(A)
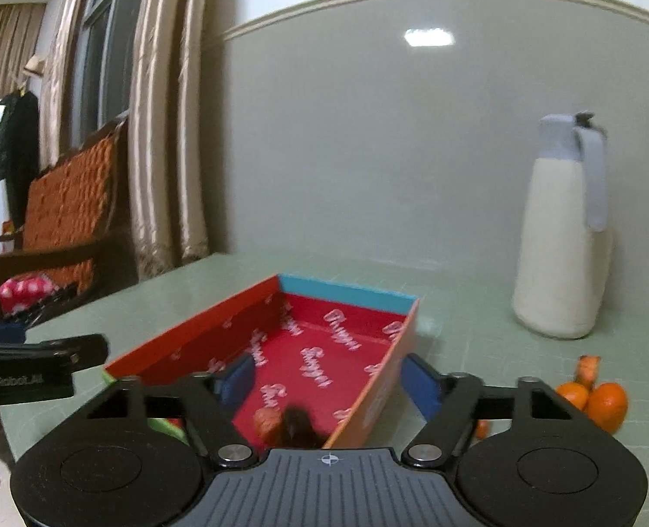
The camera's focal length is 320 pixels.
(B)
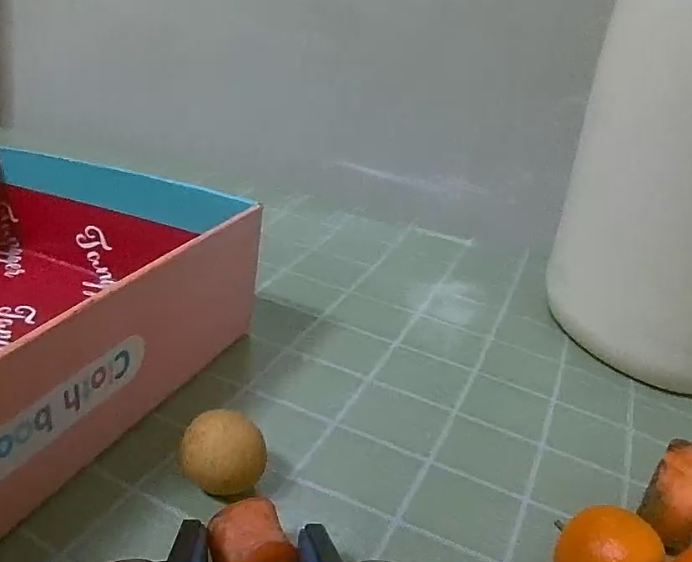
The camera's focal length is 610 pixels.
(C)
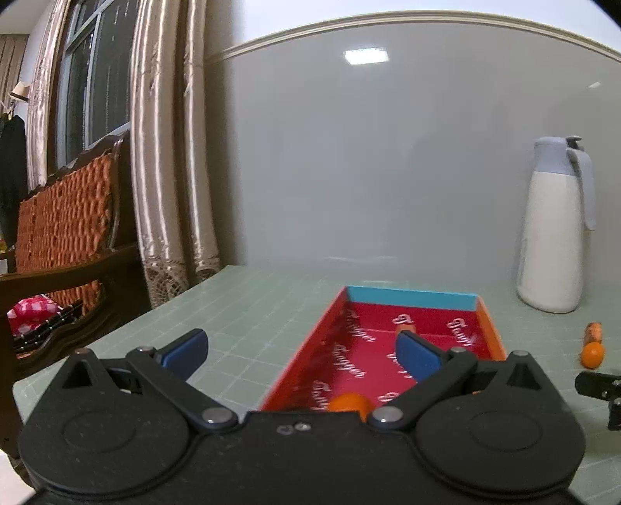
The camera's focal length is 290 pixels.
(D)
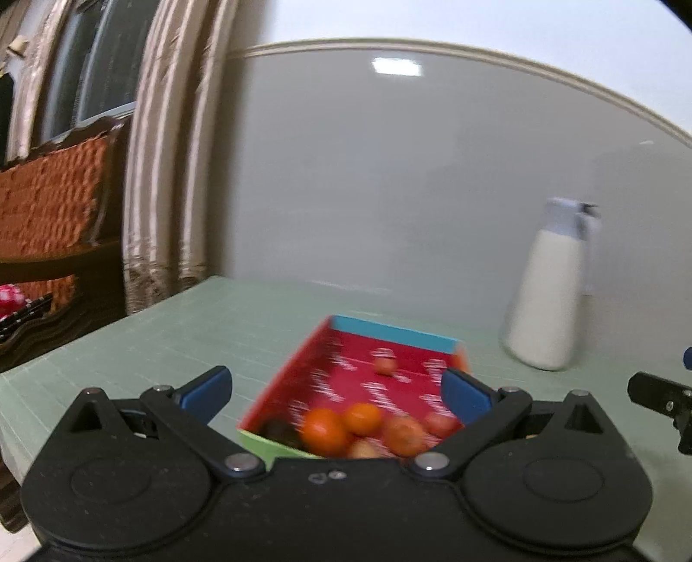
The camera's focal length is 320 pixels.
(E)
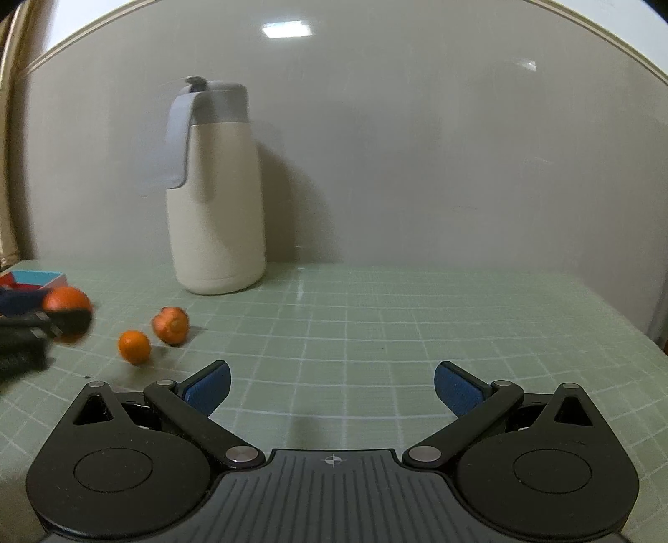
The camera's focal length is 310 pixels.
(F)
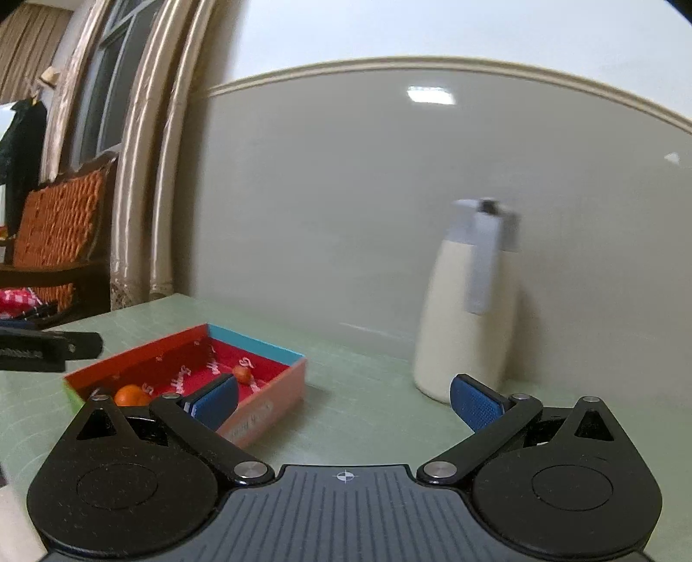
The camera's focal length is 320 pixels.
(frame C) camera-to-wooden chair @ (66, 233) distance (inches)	29.9
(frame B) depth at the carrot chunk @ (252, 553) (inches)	4.8
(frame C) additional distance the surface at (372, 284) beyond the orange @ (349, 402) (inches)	13.5
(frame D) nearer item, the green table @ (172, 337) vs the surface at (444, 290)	green table @ (172, 337)
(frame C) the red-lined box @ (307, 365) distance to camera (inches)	9.3
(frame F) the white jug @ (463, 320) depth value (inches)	14.5
